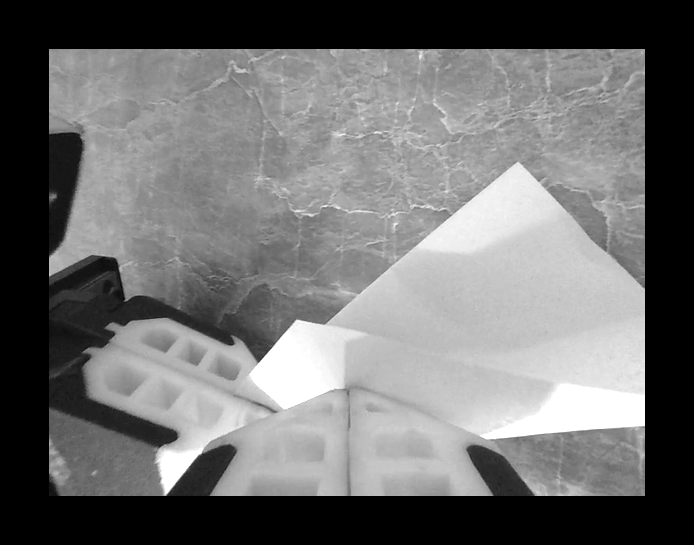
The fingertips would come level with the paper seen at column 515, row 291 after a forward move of 2 centimetres.
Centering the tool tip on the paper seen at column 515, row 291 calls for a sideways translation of 4 centimetres to the right.
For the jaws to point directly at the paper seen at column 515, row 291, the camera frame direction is up.
